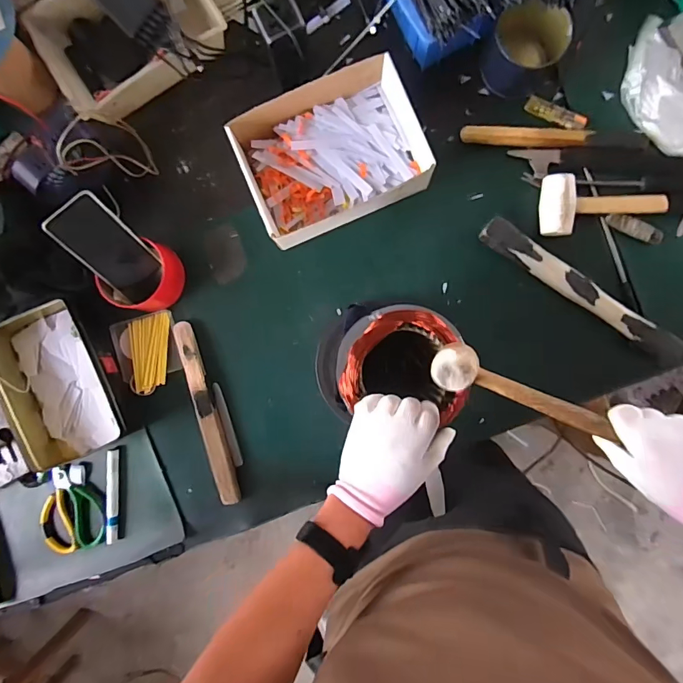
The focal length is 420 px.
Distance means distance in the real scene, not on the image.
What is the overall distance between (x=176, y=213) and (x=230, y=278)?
0.418 ft

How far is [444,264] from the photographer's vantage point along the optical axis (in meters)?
0.643

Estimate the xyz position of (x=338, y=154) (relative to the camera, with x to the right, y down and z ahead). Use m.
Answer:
(-0.005, -0.272, 0.617)

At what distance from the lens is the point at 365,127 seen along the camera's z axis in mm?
618

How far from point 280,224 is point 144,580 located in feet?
5.380

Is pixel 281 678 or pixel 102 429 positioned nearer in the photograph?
pixel 281 678

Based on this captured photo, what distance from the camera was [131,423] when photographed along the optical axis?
0.650 metres

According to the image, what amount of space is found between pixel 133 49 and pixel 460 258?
23.63 inches

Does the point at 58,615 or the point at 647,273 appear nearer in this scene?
the point at 647,273

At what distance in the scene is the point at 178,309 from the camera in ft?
2.180

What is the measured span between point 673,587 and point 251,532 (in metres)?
1.370

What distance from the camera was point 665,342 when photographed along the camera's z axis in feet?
1.957

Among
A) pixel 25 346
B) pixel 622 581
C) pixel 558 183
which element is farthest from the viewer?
pixel 622 581

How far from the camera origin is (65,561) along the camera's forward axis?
68.0cm

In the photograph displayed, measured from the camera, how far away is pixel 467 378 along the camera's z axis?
1.328 feet

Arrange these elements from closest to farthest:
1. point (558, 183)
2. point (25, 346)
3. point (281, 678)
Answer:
point (281, 678)
point (558, 183)
point (25, 346)

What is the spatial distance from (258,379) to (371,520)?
11.54 inches

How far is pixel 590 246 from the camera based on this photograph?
0.634 m

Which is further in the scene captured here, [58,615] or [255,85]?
[58,615]

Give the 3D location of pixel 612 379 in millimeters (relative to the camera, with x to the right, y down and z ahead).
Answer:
(400, 56, 626)

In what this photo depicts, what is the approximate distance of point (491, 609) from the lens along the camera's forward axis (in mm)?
314

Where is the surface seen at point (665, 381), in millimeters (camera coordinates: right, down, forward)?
(836, 104, 1095)

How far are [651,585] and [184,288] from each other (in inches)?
66.29
